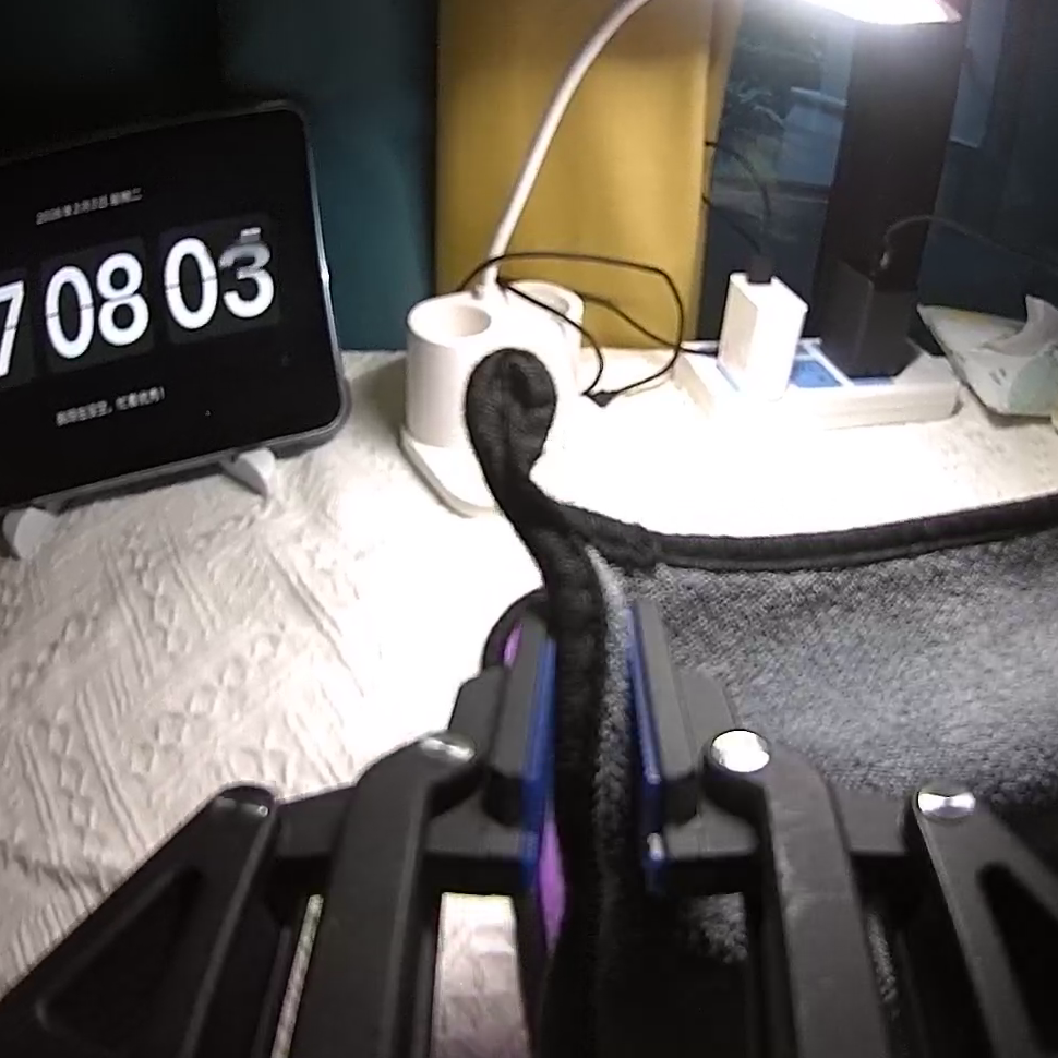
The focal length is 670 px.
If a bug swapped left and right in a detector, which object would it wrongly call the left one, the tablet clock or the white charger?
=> the white charger
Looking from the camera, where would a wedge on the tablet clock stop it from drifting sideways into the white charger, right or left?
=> right
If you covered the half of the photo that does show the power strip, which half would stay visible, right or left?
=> left
